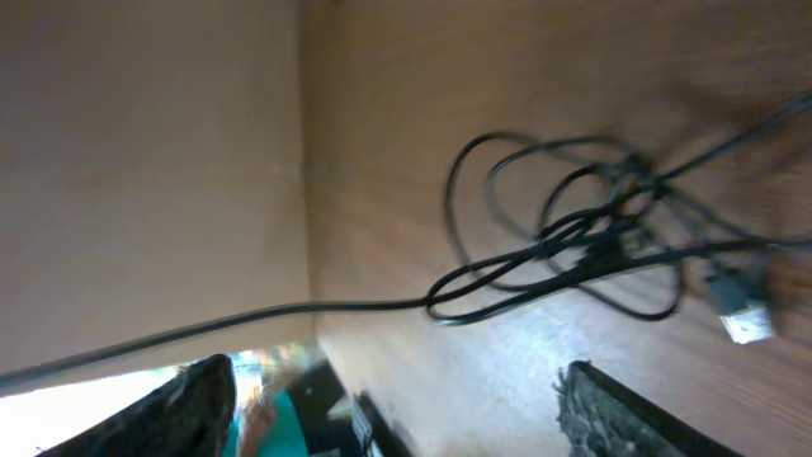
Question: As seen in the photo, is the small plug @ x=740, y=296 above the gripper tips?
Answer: Yep.

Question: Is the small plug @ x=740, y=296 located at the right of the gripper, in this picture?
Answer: Yep

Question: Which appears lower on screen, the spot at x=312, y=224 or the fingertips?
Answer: The fingertips are lower in the frame.

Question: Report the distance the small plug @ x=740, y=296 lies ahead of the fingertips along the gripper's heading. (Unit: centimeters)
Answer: I'd say 7.2cm.

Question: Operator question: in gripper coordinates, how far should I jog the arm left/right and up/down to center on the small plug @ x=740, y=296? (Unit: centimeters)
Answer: The gripper should go 14.0cm right and 2.5cm down.

